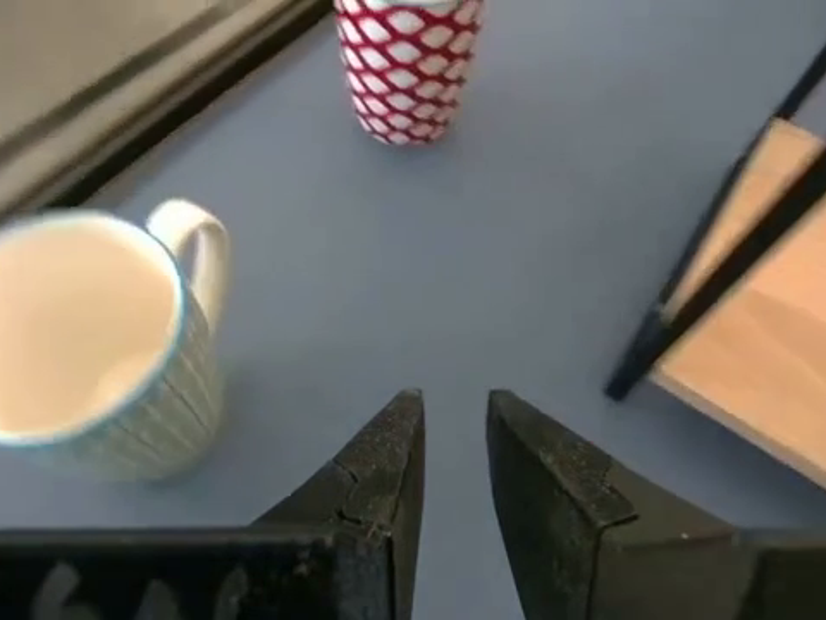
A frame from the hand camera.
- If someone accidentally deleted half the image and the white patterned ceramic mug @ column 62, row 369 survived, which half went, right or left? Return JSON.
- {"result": "right"}
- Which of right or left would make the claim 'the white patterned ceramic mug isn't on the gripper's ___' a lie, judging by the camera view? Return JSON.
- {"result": "left"}
